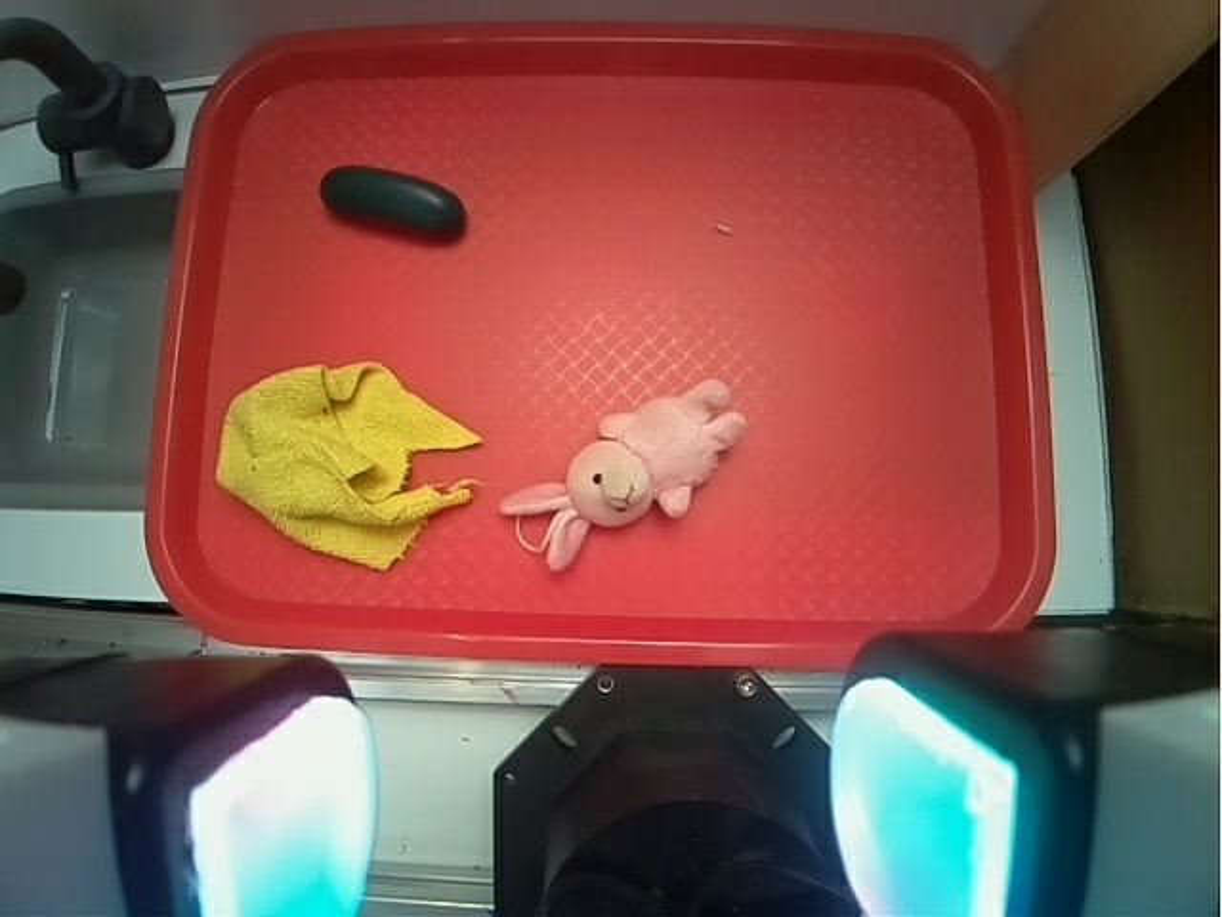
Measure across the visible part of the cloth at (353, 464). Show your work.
Real size ≈ 10.5 cm
Edges: (251, 388), (427, 519)
Size in the image = √((427 − 251)² + (519 − 388)²) = 219 px
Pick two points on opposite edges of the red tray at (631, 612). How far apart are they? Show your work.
Real size ≈ 41.8 cm
Edges: (165, 332), (1043, 355)
Size in the image = √((1043 − 165)² + (355 − 332)²) = 878 px
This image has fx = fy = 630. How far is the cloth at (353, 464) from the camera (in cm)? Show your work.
Depth = focal length × real size / size in the image = 630 × 10.5 / 219 = 30.2 cm
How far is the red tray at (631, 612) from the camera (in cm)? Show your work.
Depth = focal length × real size / size in the image = 630 × 41.8 / 878 = 30.0 cm
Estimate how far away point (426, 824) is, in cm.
29.0
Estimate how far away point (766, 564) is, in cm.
28.9
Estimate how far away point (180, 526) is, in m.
0.290
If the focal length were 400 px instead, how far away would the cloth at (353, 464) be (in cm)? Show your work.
Depth = focal length × real size / size in the image = 400 × 10.5 / 219 = 19.2 cm
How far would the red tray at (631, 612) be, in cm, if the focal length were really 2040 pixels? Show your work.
Depth = focal length × real size / size in the image = 2040 × 41.8 / 878 = 97.1 cm
